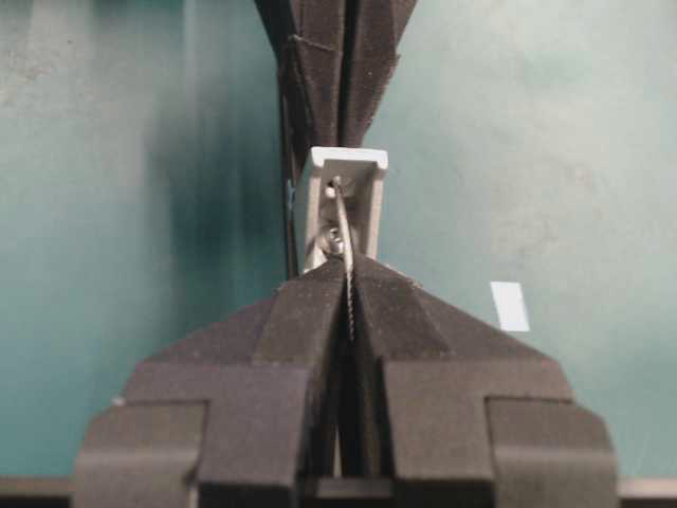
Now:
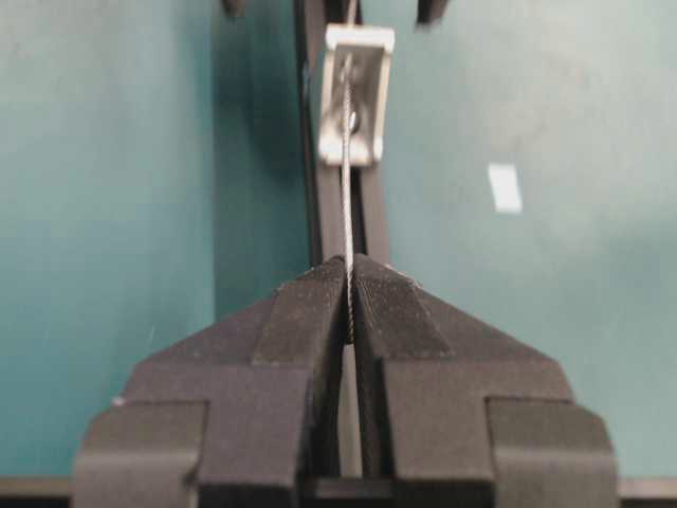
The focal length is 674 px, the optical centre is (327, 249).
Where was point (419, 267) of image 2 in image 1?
hidden
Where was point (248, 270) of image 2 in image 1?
hidden
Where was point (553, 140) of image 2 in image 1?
[561, 250]
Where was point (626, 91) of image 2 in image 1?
[636, 195]
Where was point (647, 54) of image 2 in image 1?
[656, 155]
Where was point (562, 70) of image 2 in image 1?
[566, 173]
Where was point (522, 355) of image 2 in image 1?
on the gripper
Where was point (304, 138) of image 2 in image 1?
[287, 257]
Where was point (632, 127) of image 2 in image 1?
[644, 234]
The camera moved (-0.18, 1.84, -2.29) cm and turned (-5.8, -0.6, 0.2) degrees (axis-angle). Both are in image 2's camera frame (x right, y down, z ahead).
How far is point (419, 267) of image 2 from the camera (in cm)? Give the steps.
Same point in image 1: hidden, so can't triangulate
Depth by eye ≈ 23.1 cm
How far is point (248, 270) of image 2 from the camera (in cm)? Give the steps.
Same point in image 1: hidden, so can't triangulate
Depth by eye ≈ 21.6 cm
